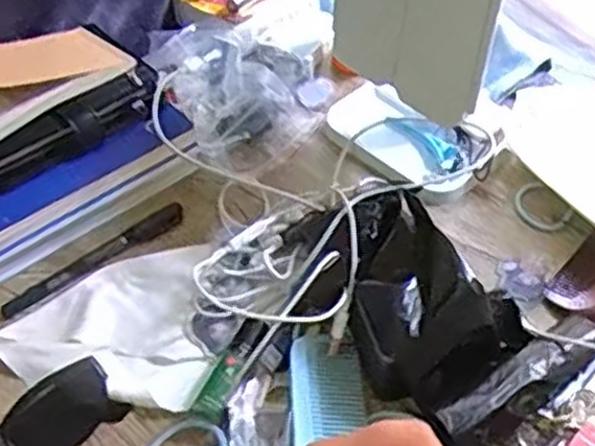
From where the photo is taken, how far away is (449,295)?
1.562 ft

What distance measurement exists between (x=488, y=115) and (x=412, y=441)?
39.0cm

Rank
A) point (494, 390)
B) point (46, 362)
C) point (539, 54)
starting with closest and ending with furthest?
point (494, 390)
point (46, 362)
point (539, 54)

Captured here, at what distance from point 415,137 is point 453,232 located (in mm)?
98

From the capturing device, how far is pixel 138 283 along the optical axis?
57.0cm

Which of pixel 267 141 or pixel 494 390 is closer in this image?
pixel 494 390

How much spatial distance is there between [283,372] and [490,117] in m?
0.285

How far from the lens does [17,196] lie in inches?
23.33

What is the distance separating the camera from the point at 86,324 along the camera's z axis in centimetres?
53.9

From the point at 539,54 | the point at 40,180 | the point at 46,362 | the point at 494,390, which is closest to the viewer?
the point at 494,390

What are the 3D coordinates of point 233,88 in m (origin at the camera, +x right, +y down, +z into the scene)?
(-0.051, -0.108, 0.638)

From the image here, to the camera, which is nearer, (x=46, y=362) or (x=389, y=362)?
(x=389, y=362)

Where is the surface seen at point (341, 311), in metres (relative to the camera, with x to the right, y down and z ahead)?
(0.028, 0.055, 0.494)

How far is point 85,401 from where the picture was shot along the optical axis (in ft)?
1.604

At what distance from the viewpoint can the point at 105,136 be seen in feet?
2.039

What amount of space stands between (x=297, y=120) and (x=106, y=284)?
21.2 cm

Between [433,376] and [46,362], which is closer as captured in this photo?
[433,376]

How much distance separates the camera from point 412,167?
63.6 centimetres

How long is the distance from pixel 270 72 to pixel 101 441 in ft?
1.087

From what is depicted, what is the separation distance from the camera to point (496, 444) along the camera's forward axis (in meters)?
0.459

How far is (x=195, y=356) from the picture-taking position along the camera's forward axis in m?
0.526

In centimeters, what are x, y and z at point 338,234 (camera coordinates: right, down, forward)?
(2.6, 0.7, 50.5)

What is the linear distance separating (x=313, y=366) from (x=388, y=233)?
0.095m
